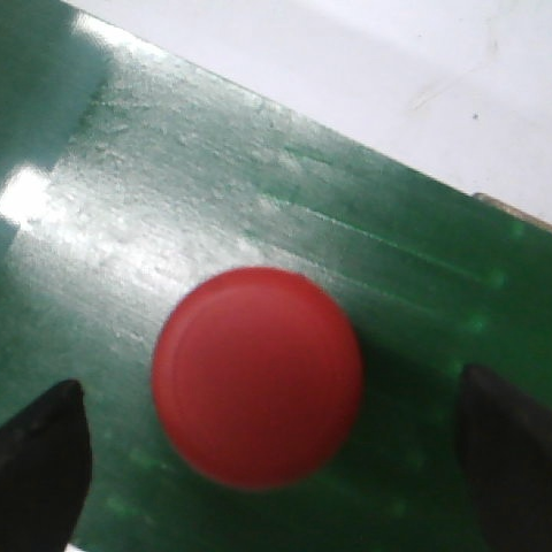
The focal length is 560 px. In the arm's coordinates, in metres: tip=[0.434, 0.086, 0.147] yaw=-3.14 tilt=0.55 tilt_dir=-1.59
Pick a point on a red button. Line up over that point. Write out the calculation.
Red button: at (259, 362)
Where the gripper would land: (280, 418)
Gap right in the picture ~ -0.004 m
Gap up in the picture ~ 0.011 m
Picture right, in the arm's axes = (cos(yaw), sin(yaw)) = (cos(-3.14), sin(-3.14)) = (-1.000, -0.002)
Picture up, in the arm's axes = (-sin(yaw), cos(yaw)) = (0.002, -1.000)
Move = gap right * picture right + gap up * picture up = -0.004 * (-1.000, -0.002) + 0.011 * (0.002, -1.000) = (0.004, -0.011) m
Target = tip + move = (0.434, 0.086) + (0.004, -0.011) = (0.438, 0.075) m
Distance to move = sqrt(0.004**2 + (-0.011)**2) = 0.012 m
Lined up before moving (within 0.02 m)? 0.012 < 0.02, so yes
